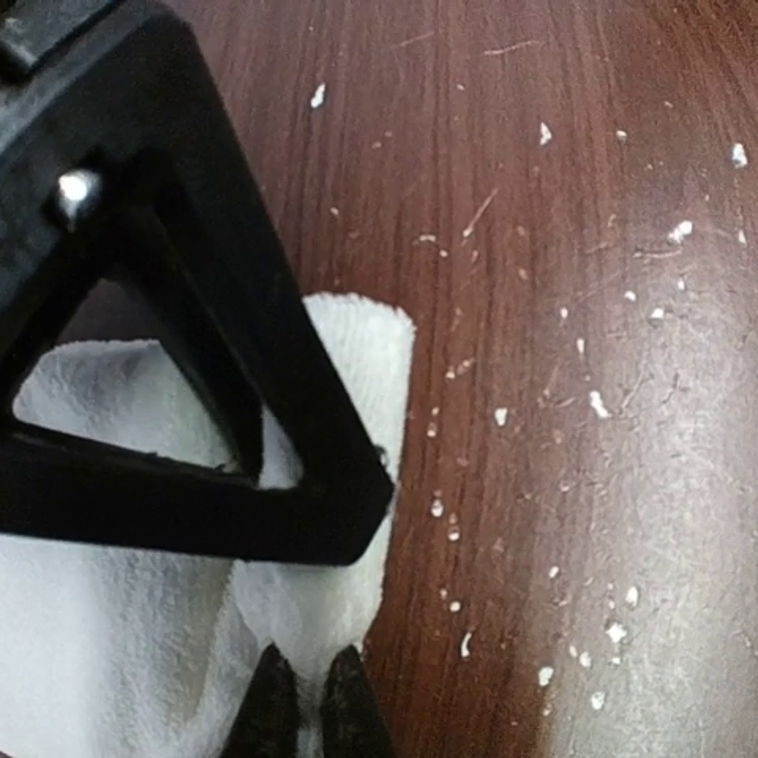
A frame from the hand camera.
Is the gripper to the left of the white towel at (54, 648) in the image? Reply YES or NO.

NO.

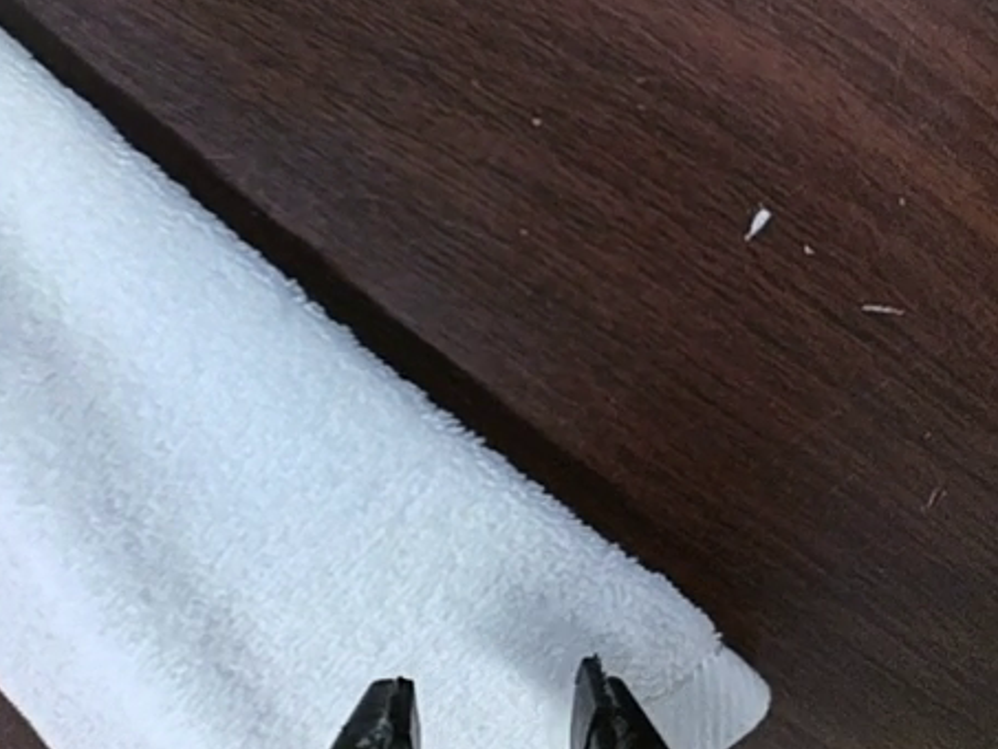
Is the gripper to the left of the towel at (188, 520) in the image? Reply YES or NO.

NO.

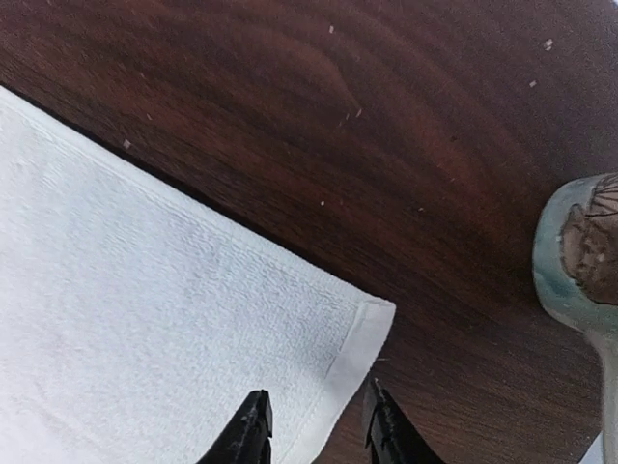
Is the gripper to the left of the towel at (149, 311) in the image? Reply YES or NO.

NO.

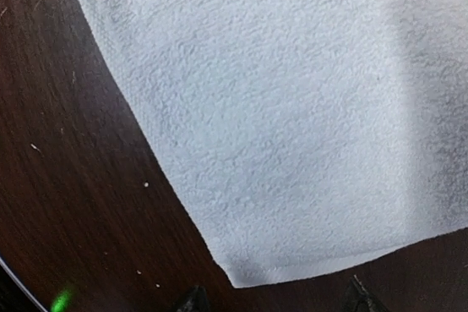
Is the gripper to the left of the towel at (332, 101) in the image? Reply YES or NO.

YES.

